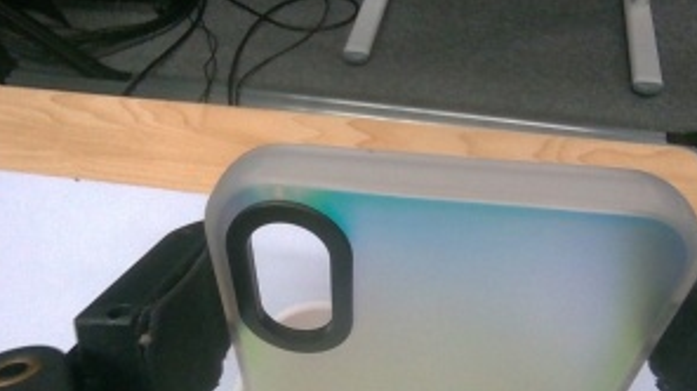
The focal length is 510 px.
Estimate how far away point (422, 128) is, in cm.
36.6
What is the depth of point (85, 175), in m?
0.35
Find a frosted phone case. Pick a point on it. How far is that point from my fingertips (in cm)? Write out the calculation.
Where the fingertips would meet: at (418, 250), depth ~ 11.2 cm
Frosted phone case: at (516, 267), depth ~ 6.8 cm
Forward = object depth - fingertip depth = 6.8 - 11.2 = -4.4 cm
Right of the fingertips ~ 1.0 cm
Down from the fingertips ~ 0.0 cm
Distance = sqrt(forward**2 + right**2 + down**2) = sqrt((-4.4)**2 + 1.0**2 + 0.0**2) = 4.5 cm
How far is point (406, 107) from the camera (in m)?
1.30
